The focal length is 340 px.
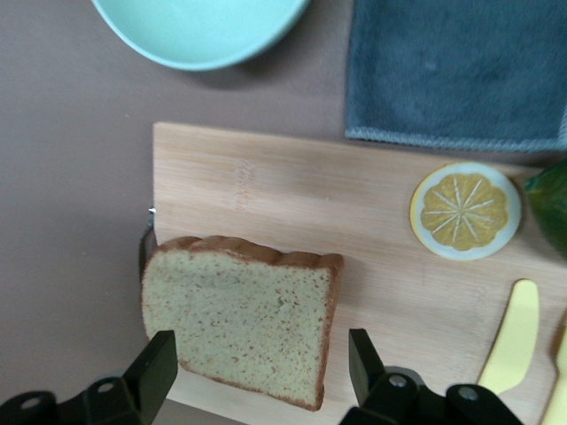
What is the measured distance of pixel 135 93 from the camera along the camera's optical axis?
0.806ft

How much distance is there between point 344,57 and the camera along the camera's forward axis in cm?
20.5

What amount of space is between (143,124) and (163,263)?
10.3 centimetres

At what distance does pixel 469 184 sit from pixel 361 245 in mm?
72

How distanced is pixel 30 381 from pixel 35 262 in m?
0.146

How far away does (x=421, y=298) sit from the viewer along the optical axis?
22.1 cm

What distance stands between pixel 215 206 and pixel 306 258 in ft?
0.242

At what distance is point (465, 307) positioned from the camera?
21.5 centimetres

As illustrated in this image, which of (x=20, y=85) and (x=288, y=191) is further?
(x=20, y=85)

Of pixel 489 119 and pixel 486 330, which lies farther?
pixel 486 330

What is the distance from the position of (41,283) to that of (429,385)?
343mm

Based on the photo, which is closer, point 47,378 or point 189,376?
point 189,376

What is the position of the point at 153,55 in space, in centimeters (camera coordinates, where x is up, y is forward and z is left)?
(8.4, 17.9, 6.9)

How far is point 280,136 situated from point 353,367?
139mm

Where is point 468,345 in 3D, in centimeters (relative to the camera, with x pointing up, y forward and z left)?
(-8.6, 22.1, -11.9)

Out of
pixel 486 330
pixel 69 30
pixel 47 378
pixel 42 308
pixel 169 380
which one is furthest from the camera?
pixel 47 378

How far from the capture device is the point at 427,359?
0.231m

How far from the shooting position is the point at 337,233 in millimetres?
224

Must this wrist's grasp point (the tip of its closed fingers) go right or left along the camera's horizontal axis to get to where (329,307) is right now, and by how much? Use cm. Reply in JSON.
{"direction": "right", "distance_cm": 3.9}

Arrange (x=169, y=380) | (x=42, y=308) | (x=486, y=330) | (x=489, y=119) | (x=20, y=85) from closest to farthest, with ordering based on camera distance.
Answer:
(x=169, y=380)
(x=489, y=119)
(x=486, y=330)
(x=20, y=85)
(x=42, y=308)

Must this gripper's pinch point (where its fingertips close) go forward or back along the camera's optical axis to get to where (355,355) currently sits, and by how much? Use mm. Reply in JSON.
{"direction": "back", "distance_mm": 30}

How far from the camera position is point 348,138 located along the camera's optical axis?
8.53 inches

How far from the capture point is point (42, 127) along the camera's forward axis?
0.272 metres

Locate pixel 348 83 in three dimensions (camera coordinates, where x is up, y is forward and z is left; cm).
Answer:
(7.7, 20.2, -3.7)

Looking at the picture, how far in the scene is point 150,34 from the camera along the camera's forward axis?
0.630 ft

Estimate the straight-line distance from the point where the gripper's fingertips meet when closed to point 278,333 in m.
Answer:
0.077

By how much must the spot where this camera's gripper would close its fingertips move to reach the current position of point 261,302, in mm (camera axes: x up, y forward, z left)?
(-1, 70, 5)
